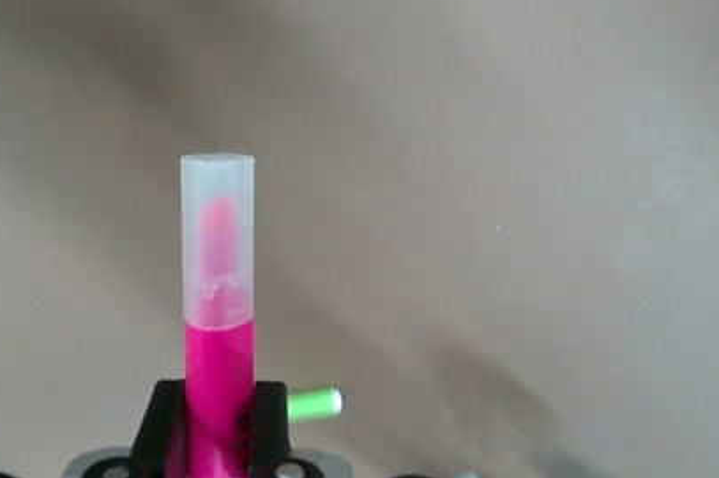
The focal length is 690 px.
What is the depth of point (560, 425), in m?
0.52
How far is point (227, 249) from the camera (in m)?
0.14
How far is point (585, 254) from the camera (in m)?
0.43
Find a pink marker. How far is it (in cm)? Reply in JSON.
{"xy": [214, 180], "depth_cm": 14.3}
